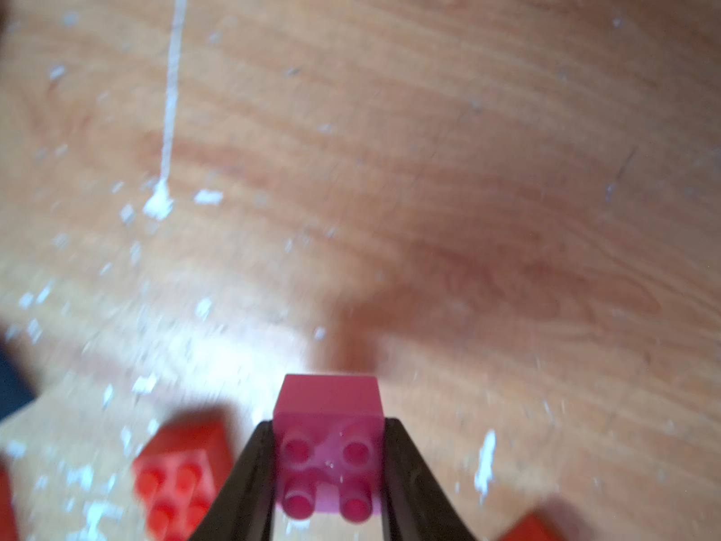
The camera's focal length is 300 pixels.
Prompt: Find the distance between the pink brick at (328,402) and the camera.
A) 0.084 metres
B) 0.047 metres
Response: A

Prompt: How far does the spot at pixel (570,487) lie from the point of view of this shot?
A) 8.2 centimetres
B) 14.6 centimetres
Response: B

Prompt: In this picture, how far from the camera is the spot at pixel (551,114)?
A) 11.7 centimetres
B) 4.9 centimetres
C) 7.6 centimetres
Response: A

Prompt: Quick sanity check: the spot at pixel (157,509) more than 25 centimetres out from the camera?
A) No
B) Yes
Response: A

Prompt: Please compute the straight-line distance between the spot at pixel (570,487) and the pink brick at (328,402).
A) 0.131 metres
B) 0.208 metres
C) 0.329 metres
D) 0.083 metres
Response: A

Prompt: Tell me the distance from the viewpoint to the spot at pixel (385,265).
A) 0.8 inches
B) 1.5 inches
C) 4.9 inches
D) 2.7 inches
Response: C

